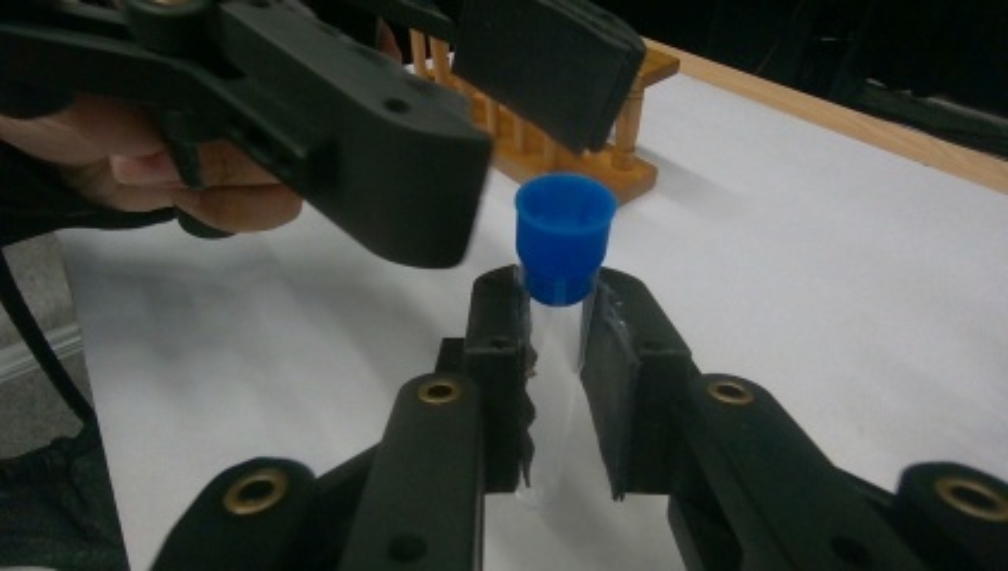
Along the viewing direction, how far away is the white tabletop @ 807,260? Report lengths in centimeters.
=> ~29.3cm
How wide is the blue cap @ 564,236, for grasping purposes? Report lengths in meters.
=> ~0.013m
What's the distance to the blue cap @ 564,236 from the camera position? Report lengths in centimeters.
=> ~7.0cm
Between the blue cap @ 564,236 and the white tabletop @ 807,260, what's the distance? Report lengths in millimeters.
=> ~278mm
